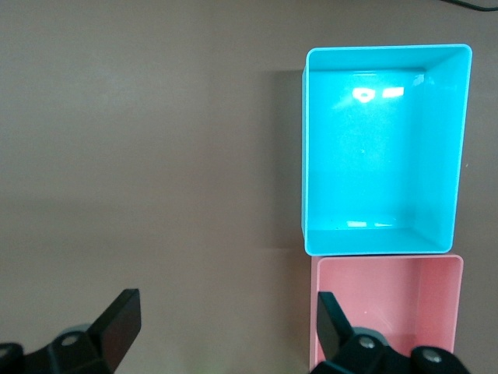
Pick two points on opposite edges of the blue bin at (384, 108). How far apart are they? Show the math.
Real span ≈ 31.7 cm
Opposite edges: (386, 253), (387, 46)
Apparent span = √((387 - 386)² + (253 - 46)²) = 207 px
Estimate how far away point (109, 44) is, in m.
0.531
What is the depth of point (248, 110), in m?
0.547
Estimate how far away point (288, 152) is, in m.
0.559
